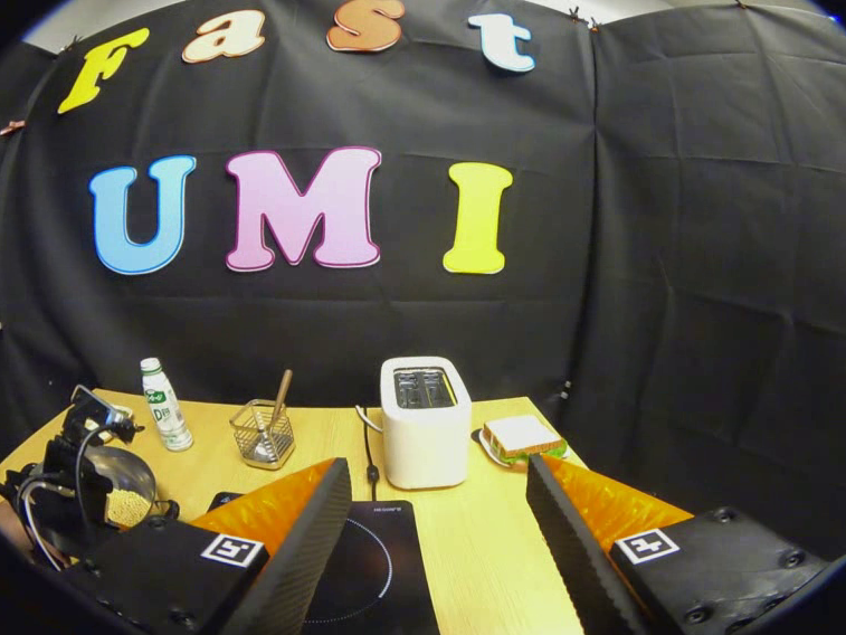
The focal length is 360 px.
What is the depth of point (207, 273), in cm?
74.4
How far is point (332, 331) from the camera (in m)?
0.848
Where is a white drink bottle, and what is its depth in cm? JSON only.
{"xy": [160, 394], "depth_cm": 47.0}
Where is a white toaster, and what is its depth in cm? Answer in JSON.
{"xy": [423, 388], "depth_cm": 52.9}
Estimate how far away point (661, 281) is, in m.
0.770
